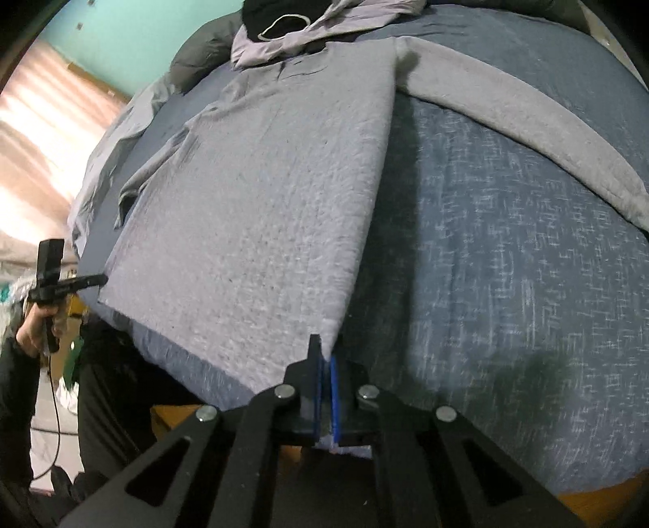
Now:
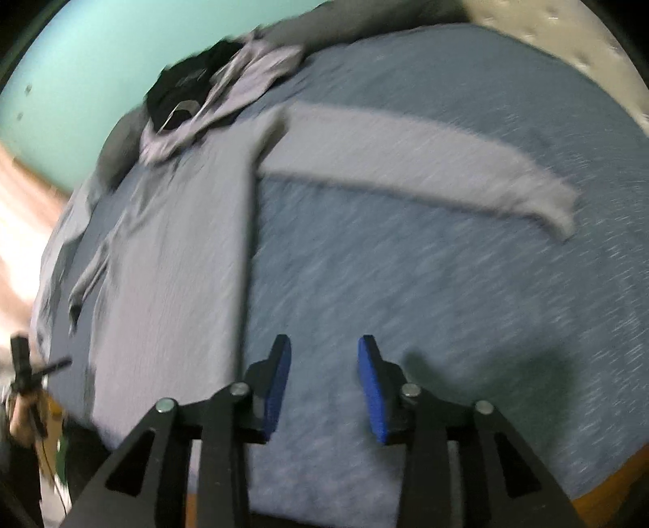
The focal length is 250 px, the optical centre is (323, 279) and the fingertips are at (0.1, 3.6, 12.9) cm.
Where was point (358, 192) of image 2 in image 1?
[519, 146]
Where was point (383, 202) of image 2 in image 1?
[545, 163]
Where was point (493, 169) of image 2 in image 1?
[621, 179]
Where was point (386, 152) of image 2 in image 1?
[541, 123]
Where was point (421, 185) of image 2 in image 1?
[573, 164]
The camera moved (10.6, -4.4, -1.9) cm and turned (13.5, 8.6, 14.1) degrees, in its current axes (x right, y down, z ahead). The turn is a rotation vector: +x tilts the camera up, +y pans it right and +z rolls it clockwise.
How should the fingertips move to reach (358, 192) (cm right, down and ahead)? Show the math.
Same point in image 1: (519, 146)
Lens distortion: too large to triangulate
Estimated depth ≈ 25.4 cm
Right of the camera ≈ 3.7 cm
Down from the camera ≈ -9.3 cm
Offset = (right, down, depth) − fingertips = (3.7, -9.3, 25.4) − (0.1, 3.6, 12.9) = (3.6, -12.9, 12.5) cm
Would closing now pinch that exact spot? no
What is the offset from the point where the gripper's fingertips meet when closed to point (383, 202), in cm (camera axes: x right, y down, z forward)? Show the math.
Same point in image 1: (545, 163)
Lens distortion: too large to triangulate
Estimated depth ≈ 23.4 cm
Right of the camera ≈ 6.0 cm
Down from the camera ≈ -7.6 cm
Offset = (right, down, depth) − fingertips = (6.0, -7.6, 23.4) − (0.1, 3.6, 12.9) = (5.9, -11.2, 10.5) cm
Would closing now pinch that exact spot? no
